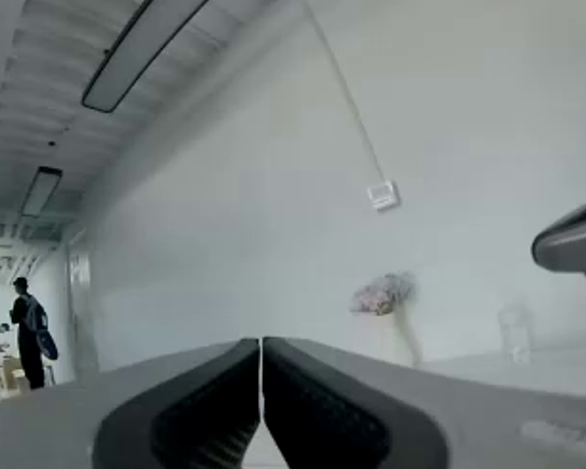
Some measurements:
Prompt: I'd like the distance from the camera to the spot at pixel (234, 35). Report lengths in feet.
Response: 5.1 ft

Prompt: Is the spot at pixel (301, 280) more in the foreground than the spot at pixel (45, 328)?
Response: Yes

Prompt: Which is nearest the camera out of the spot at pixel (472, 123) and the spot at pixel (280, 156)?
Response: The spot at pixel (472, 123)

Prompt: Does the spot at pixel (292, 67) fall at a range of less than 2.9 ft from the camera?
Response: No

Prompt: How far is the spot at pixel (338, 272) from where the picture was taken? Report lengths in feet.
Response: 3.7 ft

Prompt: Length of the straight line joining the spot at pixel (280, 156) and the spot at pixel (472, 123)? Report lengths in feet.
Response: 2.6 ft

